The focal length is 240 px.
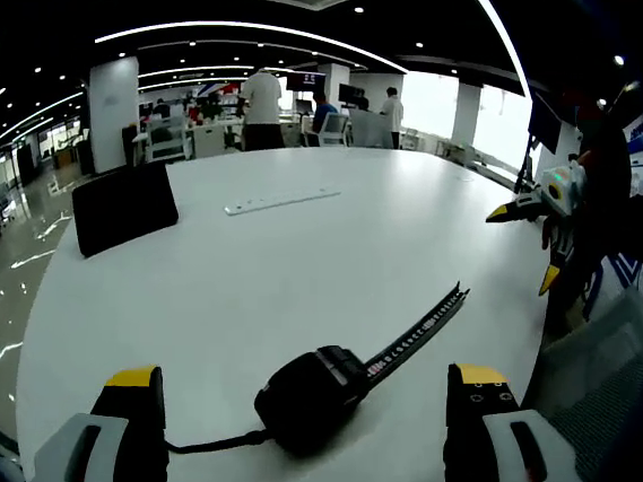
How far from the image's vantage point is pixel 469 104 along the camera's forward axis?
416.1 cm

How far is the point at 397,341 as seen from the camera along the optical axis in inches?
9.74

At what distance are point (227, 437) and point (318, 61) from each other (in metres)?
7.516

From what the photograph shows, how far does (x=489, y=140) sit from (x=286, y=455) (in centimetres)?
596.3

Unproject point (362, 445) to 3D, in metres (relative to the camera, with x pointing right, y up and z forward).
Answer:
(0.037, -0.176, 0.149)

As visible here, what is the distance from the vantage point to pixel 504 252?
461 millimetres

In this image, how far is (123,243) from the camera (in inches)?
13.53

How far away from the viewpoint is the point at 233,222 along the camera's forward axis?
43.8cm

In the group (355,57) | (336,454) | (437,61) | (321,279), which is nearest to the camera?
(336,454)

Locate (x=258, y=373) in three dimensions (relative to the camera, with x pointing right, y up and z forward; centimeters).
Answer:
(-6.2, -12.9, 20.3)

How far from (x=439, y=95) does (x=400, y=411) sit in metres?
6.634

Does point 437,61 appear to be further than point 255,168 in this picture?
Yes

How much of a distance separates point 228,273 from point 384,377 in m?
0.242

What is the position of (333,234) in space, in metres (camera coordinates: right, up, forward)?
(0.022, 0.012, 0.435)

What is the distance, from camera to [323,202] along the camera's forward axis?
0.553 m

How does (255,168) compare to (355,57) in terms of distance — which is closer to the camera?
(255,168)

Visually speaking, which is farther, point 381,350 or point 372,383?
point 381,350

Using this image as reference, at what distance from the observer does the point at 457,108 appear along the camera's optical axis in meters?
4.447

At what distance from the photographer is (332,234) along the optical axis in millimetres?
434

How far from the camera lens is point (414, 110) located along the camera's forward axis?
5.416m

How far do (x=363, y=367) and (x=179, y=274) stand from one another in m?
0.283

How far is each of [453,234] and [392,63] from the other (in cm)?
628.7

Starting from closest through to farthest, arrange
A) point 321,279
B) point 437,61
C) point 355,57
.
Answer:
point 321,279 → point 437,61 → point 355,57
